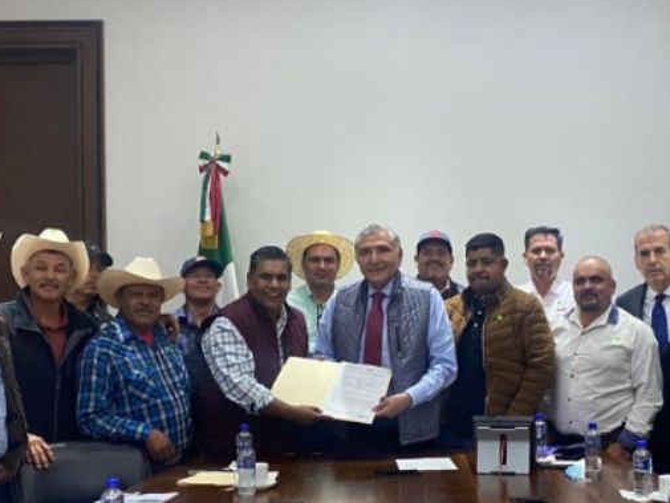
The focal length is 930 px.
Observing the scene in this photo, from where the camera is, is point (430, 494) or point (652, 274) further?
point (652, 274)

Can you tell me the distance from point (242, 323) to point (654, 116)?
280 cm

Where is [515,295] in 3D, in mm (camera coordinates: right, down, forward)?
(777, 188, 3937)

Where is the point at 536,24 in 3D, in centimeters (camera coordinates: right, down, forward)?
(116, -130, 529)

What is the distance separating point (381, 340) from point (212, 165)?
1.85m

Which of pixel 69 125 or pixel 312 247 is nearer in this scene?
pixel 312 247

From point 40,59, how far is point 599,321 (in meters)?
3.58

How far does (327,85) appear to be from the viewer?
5390mm

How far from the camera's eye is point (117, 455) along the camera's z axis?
3320 millimetres

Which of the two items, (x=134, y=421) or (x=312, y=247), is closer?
(x=134, y=421)

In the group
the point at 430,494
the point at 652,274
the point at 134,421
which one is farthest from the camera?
the point at 652,274

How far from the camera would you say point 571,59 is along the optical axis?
526 cm

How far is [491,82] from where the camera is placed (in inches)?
209

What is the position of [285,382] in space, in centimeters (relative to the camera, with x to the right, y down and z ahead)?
(-18, 50, 351)

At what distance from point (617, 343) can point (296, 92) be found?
248cm

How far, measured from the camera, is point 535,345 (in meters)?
3.84

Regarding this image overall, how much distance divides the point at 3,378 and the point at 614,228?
3.35 meters

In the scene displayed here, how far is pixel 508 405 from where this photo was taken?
12.6 ft

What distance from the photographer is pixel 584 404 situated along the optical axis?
384 cm

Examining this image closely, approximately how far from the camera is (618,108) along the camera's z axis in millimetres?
5225

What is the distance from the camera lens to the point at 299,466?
11.2ft

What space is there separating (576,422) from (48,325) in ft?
7.27

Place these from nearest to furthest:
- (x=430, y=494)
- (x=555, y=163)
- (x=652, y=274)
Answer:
(x=430, y=494) < (x=652, y=274) < (x=555, y=163)
